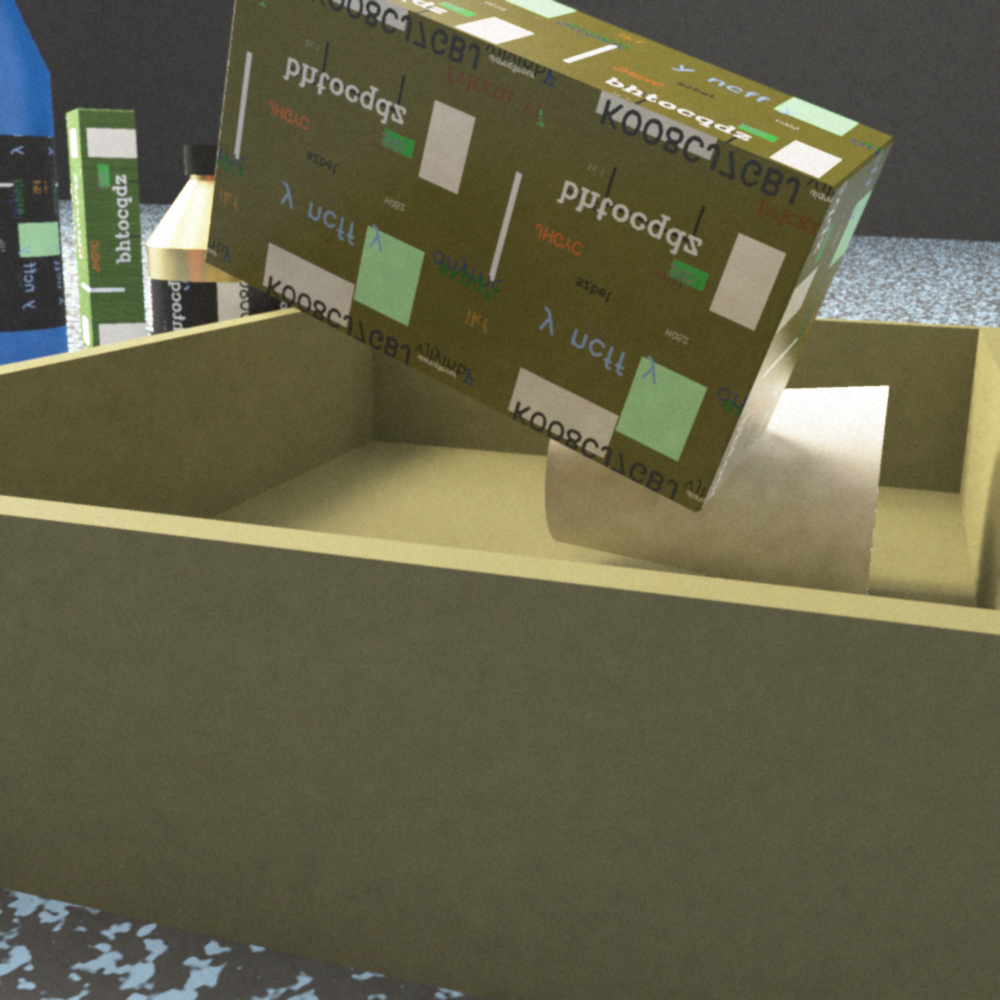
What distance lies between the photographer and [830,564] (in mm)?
365

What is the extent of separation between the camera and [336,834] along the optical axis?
0.684 ft

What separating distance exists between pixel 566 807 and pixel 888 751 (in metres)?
0.050

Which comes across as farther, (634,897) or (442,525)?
(442,525)

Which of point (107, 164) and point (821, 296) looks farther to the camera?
point (107, 164)

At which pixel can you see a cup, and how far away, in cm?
[760, 510], 36.7 cm

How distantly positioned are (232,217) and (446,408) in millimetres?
255

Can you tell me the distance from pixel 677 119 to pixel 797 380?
282mm

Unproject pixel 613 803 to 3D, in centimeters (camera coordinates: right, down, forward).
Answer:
(1.8, 4.7, 19.1)

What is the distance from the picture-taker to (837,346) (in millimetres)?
541

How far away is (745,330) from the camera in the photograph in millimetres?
297

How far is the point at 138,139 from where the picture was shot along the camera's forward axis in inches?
181.59

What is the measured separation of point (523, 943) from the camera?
202mm

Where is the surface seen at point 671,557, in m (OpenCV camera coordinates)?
(0.054, 0.018, 0.391)

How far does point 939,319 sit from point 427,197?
105.1 centimetres

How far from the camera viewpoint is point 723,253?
292mm

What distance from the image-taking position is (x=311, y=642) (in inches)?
7.91

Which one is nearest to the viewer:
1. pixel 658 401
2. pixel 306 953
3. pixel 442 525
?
pixel 306 953
